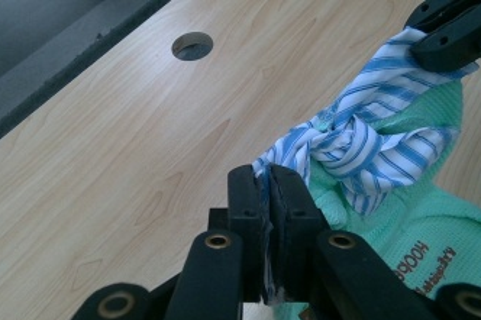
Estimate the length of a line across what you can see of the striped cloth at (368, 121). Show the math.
Actual size ≈ 4.4 cm
Edge pixels: (342, 92), (418, 177)
Apparent size = √((418 - 342)² + (177 - 92)²) = 114 px
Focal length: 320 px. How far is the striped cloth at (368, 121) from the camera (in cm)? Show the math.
Distance = focal length · actual size / apparent size = 320 · 4.4 / 114 = 12.4 cm
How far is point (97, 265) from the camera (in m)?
0.254
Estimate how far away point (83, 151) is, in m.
0.310
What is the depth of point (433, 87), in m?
0.125
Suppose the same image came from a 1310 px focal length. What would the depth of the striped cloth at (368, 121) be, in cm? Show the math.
Distance = focal length · actual size / apparent size = 1310 · 4.4 / 114 = 50.6 cm
